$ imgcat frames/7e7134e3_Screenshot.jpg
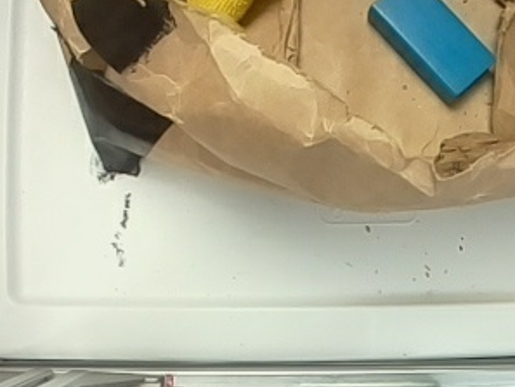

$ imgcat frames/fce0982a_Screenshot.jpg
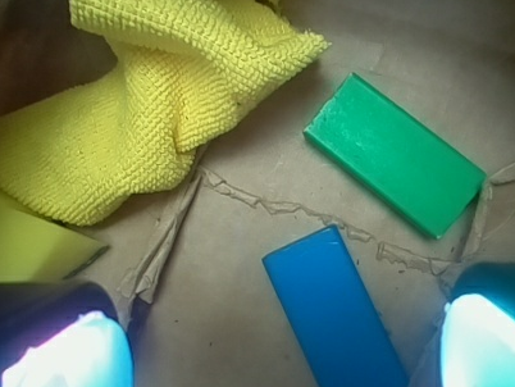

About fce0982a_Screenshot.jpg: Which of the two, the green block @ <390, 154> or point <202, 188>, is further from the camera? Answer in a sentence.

Of the two, the green block @ <390, 154> and point <202, 188>, the farther is point <202, 188>.

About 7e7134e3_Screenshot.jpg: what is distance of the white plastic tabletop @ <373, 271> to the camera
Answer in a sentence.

The white plastic tabletop @ <373, 271> appears at a camera distance of 27.4 centimeters.

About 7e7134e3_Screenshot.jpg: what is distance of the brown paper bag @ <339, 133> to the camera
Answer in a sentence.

The distance from the camera to the brown paper bag @ <339, 133> is 15.4 centimeters.

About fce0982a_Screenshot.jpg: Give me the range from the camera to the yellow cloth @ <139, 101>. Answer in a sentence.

The picture puts the yellow cloth @ <139, 101> at a depth of 13.5 centimeters.

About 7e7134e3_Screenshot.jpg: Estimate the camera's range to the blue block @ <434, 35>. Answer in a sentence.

The blue block @ <434, 35> lies at roughly 27.4 centimeters from the camera.

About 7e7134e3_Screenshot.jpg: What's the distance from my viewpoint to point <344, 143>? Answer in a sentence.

The depth of point <344, 143> is 15.4 centimeters.

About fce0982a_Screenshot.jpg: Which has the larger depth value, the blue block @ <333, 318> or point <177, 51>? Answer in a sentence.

Comparing point <177, 51> and the blue block @ <333, 318>, the more distant object is the blue block @ <333, 318>.

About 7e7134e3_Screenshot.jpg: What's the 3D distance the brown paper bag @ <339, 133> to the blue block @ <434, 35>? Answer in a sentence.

Measured point to point, the brown paper bag @ <339, 133> and the blue block @ <434, 35> are 14.8 centimeters apart.

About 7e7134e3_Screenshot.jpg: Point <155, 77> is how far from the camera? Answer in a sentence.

The camera's distance to point <155, 77> comes out to 18.0 centimeters.

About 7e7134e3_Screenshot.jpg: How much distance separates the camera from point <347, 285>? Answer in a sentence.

As far as I can tell, point <347, 285> is 27.4 centimeters from the camera.

